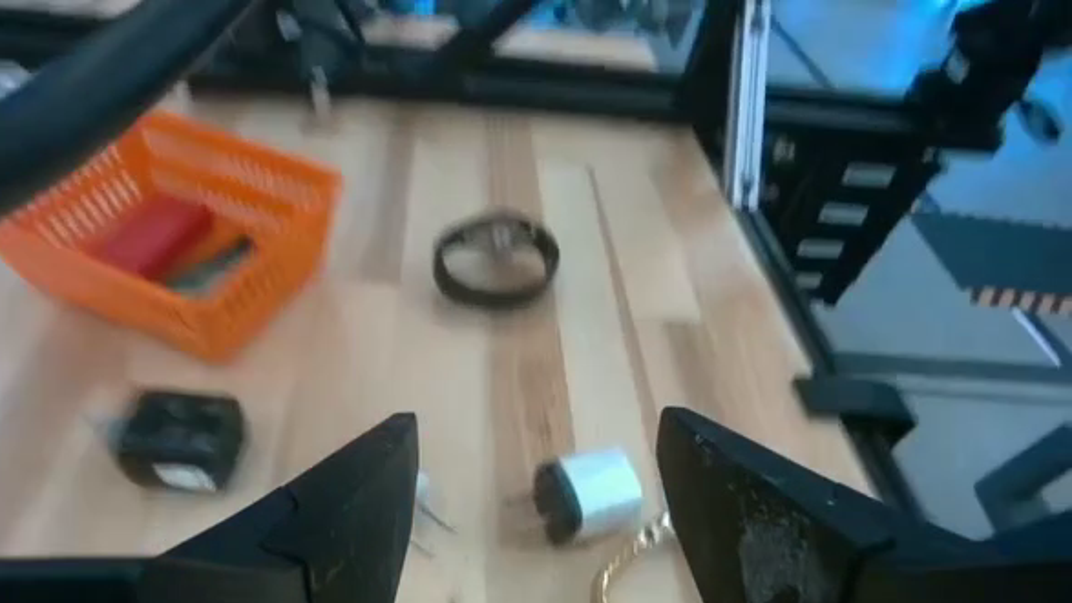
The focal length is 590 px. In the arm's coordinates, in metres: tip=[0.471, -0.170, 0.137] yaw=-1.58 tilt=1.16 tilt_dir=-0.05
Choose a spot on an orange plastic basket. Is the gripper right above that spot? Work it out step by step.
Orange plastic basket: pixel (265, 192)
Going straight down, the gripper lands: below the image
Error right in the image ≈ -0.128 m
Error up in the image ≈ 0.227 m
Image right, in the arm's axes = (cos(yaw), sin(yaw)) = (cos(-1.58), sin(-1.58)) = (-0.009, -1.000)
Image up, in the arm's axes = (-sin(yaw), cos(yaw)) = (1.000, -0.009)
Move = error right × image right + error up × image up = -0.128 × (-0.009, -1.000) + 0.227 × (1.000, -0.009) = (0.228, 0.126) m
Goal = tip + move = (0.471, -0.170) + (0.228, 0.126) = (0.699, -0.044) m
Distance to move = √(0.228² + 0.126²) = 0.260 m
Lined up (within 0.02 m)? 0.260 ≥ 0.02, so no
